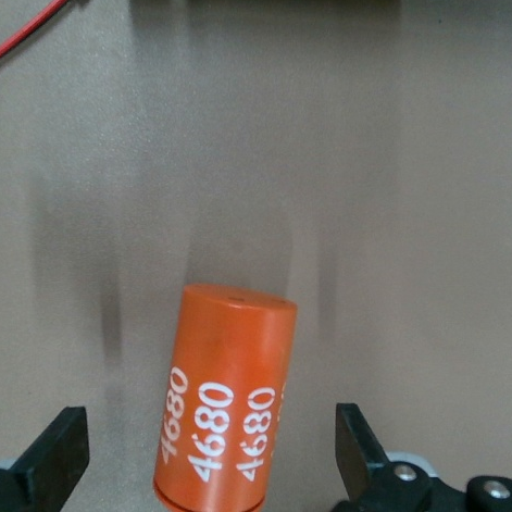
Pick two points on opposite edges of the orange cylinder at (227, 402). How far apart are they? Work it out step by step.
Actual span ≈ 4.3 cm
Edges: (166, 393), (279, 411)
Apparent span = √((279 - 166)² + (411 - 393)²) = 114 px
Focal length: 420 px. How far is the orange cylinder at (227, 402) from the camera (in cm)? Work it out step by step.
Depth = focal length × actual span / apparent span = 420 × 4.3 / 114 = 15.8 cm
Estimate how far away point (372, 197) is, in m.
0.192
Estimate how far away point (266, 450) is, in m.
0.157
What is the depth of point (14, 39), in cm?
16.4
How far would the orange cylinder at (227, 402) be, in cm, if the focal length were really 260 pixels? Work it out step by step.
Depth = focal length × actual span / apparent span = 260 × 4.3 / 114 = 9.8 cm
